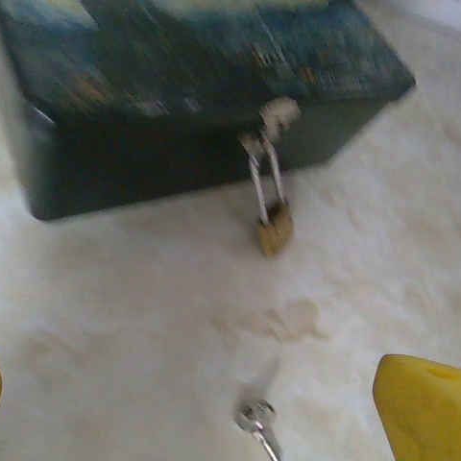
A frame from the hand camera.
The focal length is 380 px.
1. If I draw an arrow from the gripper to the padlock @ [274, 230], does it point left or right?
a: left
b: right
b
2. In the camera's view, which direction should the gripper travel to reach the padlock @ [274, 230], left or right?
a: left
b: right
b
